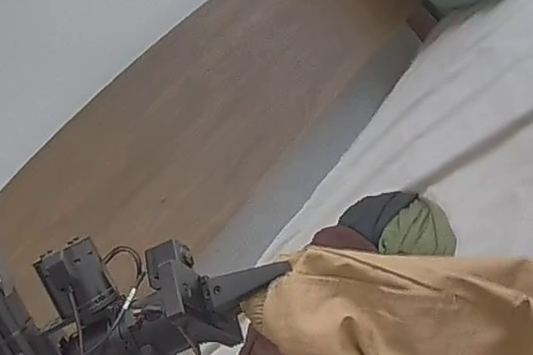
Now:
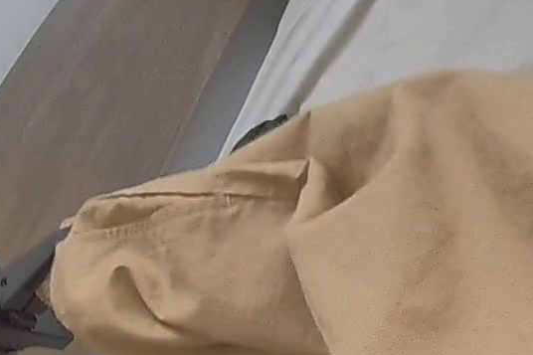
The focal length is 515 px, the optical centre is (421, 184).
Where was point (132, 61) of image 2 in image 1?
[261, 75]
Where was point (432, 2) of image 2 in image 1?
out of view
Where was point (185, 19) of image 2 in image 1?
[315, 52]
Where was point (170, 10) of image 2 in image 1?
[305, 39]
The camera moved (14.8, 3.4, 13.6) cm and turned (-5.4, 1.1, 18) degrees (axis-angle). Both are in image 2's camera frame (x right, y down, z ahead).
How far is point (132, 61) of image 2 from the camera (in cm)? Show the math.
Match in image 1: (261, 75)
Lens distortion: too large to triangulate
Estimated depth ≈ 102.6 cm
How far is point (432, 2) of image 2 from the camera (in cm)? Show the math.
Match in image 1: out of view, so can't triangulate
Estimated depth ≈ 47.2 cm
